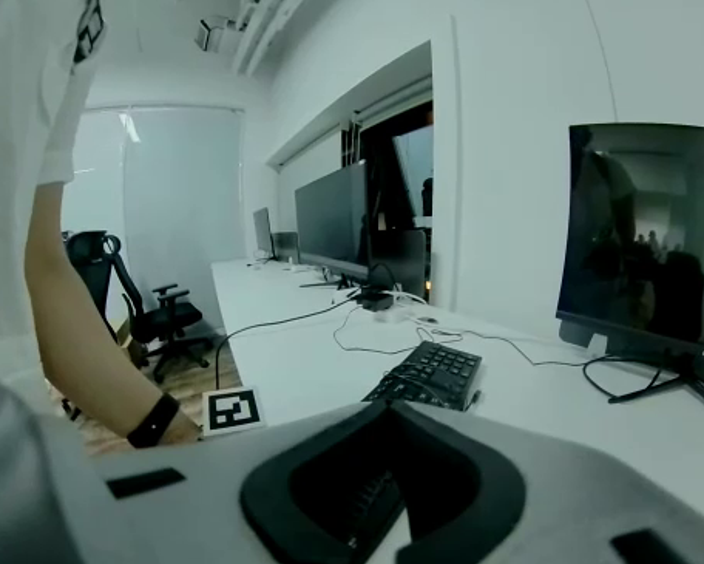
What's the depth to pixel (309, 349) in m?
0.518
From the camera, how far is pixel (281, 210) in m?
2.578
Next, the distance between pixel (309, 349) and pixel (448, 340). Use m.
0.328
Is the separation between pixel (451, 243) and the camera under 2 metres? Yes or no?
Yes.
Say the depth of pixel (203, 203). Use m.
2.303
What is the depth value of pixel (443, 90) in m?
0.652
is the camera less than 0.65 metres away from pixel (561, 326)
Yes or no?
Yes.
